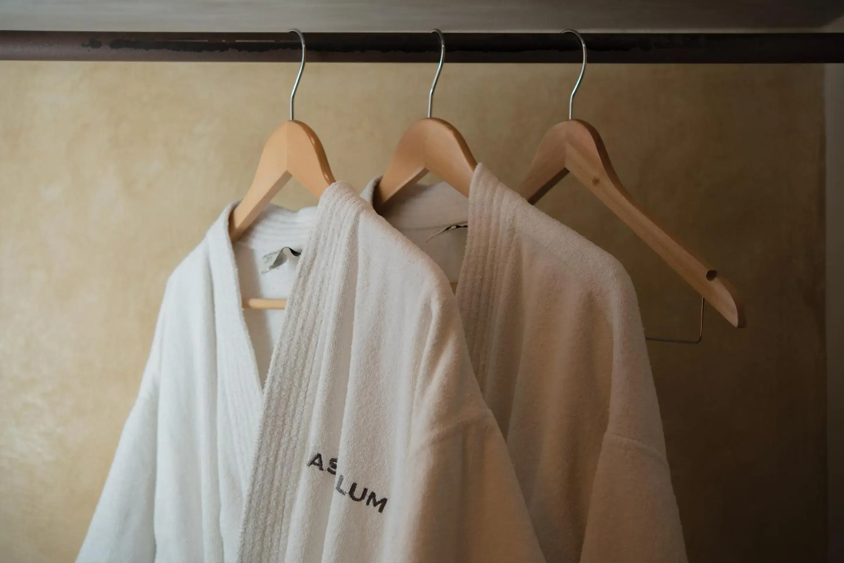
Question: What's the distance to the wooden hanger at (609,189) from the camera position?
[a] 69.6 cm [b] 134.0 cm
Answer: a

